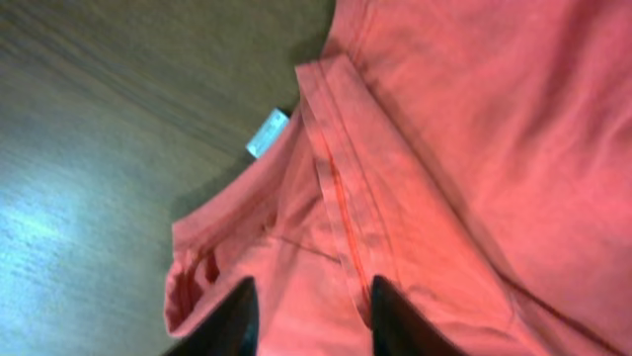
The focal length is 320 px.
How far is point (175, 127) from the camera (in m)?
0.211
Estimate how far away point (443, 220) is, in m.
0.228
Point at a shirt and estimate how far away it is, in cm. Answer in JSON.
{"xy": [474, 118], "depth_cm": 22.1}
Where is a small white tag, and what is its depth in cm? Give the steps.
Location: (266, 133)
Endpoints: (252, 154), (283, 113)
Size in pixels = √((283 − 252)² + (154 − 113)²) = 51 px
Physical size ≈ 3.5 cm
Distance from the camera = focal length × physical size / size in pixels = 320 × 3.5 / 51 = 22.0 cm
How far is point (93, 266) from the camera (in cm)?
22.7
